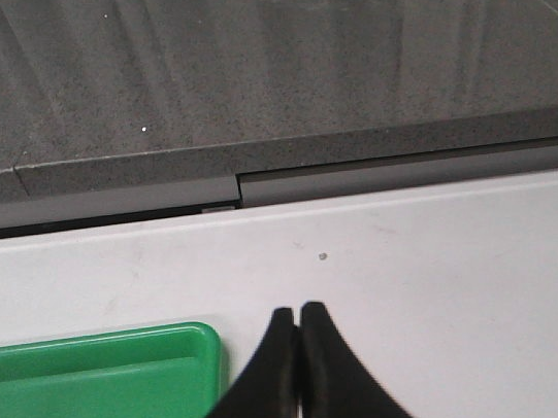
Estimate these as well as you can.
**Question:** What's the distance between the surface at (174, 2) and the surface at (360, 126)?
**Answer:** The vector from the surface at (174, 2) to the surface at (360, 126) has a length of 20.4 in.

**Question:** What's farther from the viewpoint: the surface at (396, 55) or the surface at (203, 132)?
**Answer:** Measured from the camera, the farther of the surface at (396, 55) and the surface at (203, 132) is the surface at (396, 55).

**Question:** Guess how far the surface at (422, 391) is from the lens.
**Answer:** Looking through the camera, the surface at (422, 391) is about 16.4 in away.

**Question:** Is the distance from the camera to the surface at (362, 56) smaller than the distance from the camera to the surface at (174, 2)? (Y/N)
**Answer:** Y

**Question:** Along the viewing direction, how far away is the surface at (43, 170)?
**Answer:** Judging by eye, the surface at (43, 170) is 21.5 in from the camera.

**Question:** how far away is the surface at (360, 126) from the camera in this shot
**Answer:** The surface at (360, 126) has a depth from the camera of 21.4 in.

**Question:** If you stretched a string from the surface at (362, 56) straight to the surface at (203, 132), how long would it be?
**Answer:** A string stretched from the surface at (362, 56) to the surface at (203, 132) would measure 9.9 in.

